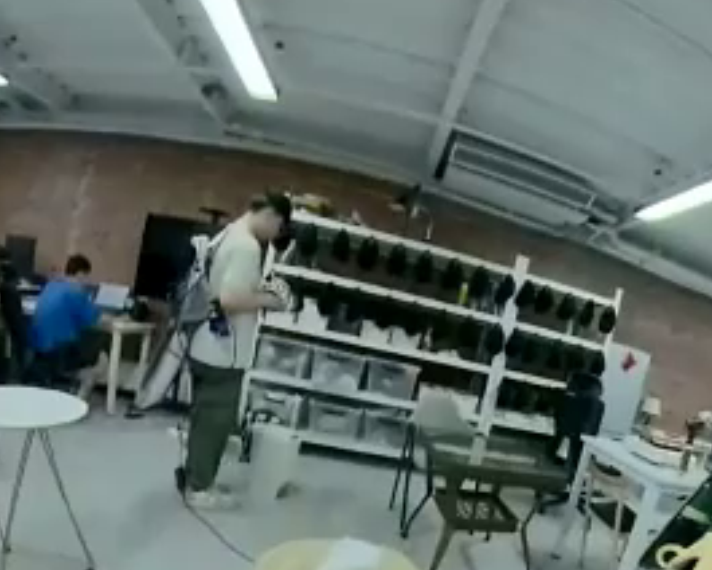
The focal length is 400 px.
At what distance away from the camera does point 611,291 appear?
403.7cm

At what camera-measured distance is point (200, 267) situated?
2.179m

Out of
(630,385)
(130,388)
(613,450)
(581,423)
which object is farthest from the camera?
(130,388)

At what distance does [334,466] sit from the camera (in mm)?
3176

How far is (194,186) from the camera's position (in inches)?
174.37

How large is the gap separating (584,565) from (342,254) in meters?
3.041

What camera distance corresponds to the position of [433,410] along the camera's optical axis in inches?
100.84

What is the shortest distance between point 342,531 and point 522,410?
7.069 ft

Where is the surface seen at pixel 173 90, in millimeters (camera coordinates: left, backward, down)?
(1882, -4230, -1993)

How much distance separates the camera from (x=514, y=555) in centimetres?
193.8

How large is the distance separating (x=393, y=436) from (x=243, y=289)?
2010mm

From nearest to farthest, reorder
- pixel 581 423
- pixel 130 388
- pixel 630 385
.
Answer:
pixel 581 423, pixel 630 385, pixel 130 388

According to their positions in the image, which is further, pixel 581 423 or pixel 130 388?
pixel 130 388

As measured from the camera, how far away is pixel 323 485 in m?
2.761

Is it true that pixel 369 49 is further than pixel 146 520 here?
Yes

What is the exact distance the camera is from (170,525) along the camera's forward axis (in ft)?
6.347

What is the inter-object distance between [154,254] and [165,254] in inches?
4.39

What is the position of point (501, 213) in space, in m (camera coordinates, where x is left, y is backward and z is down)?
(-1.481, -4.215, -0.804)

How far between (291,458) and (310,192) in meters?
2.728

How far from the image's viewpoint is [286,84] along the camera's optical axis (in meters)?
3.662

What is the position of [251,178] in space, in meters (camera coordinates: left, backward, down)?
(1.073, -4.415, -1.087)

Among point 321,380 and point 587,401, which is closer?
point 587,401

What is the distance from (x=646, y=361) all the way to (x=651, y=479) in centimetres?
257.3
